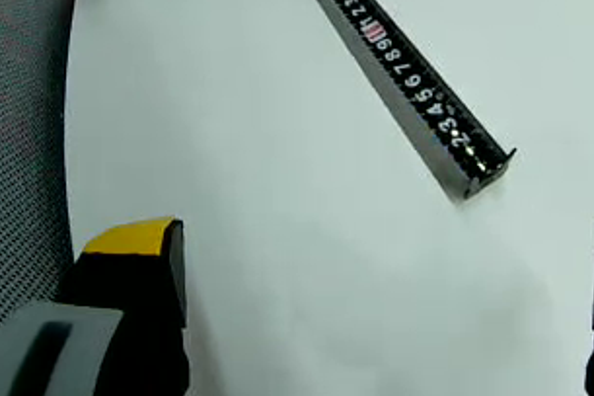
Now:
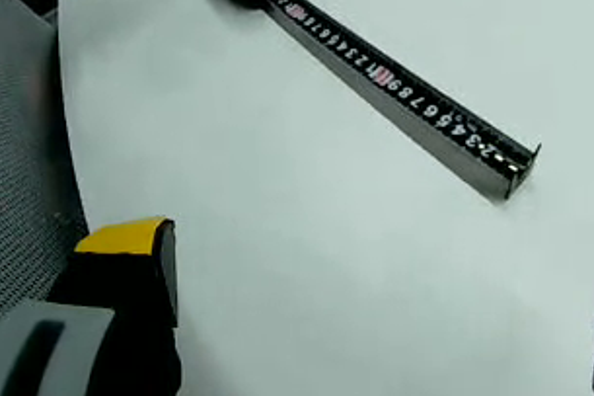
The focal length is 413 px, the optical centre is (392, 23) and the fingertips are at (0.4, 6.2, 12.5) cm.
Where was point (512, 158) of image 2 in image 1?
[483, 155]
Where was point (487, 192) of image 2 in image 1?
[450, 186]
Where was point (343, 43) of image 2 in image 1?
out of view
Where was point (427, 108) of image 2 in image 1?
[410, 77]
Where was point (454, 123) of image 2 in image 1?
[433, 101]
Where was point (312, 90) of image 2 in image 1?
[309, 35]
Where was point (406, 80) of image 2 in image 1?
[396, 41]
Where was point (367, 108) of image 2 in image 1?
[353, 64]
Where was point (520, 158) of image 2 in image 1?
[492, 158]
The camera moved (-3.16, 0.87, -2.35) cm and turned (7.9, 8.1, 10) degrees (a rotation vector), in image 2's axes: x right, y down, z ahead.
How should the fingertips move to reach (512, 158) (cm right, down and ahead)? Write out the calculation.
Same point in image 1: (483, 155)
Lens distortion: too large to triangulate
Depth by eye ≈ 18.8 cm
Right of the camera ≈ 5.9 cm
Down from the camera ≈ 6.5 cm
Offset = (right, down, depth) - fingertips = (5.9, 6.5, 18.8) - (0.4, 6.2, 12.5) = (5.5, 0.3, 6.3) cm
Between the fingers? no
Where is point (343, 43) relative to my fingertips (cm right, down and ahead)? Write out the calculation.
Same point in image 1: out of view, so can't triangulate
Depth by eye ≈ 27.0 cm
Right of the camera = (x - centre x) * depth / focal length = (343 - 392) * 27.0 / 413 = -3.2 cm
Down from the camera = (y - centre y) * depth / focal length = (43 - 23) * 27.0 / 413 = 1.3 cm
Offset = (right, down, depth) - fingertips = (-3.2, 1.3, 27.0) - (0.4, 6.2, 12.5) = (-3.6, -4.9, 14.5) cm
Between the fingers? no
